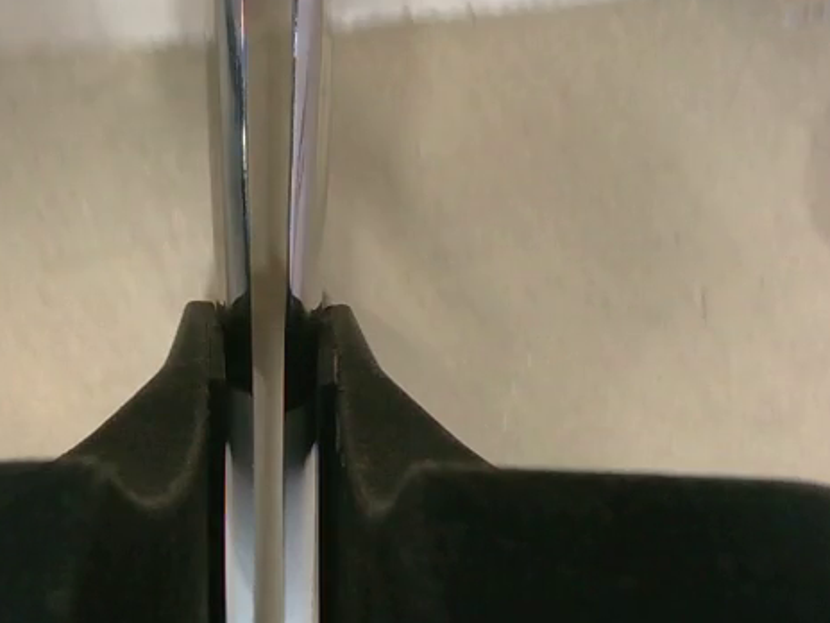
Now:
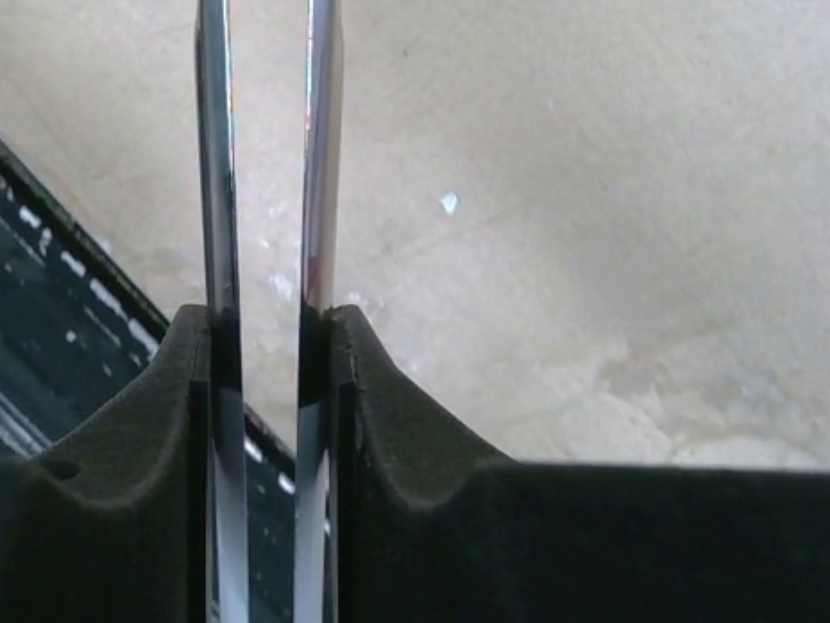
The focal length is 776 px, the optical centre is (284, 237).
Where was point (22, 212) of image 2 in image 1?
out of view
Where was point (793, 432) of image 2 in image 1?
out of view
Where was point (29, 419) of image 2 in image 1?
out of view
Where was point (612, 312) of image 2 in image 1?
out of view
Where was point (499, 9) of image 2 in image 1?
hidden
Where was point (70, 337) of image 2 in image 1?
out of view
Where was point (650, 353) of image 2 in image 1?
out of view
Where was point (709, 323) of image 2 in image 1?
out of view
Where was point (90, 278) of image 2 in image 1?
out of view
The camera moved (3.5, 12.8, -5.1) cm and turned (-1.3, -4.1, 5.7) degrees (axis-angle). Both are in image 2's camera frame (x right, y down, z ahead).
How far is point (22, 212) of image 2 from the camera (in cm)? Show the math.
Match in image 1: out of view, so can't triangulate
Estimated depth ~ 25.3 cm
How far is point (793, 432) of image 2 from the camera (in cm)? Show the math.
Match in image 1: out of view, so can't triangulate
Estimated depth ~ 23.9 cm
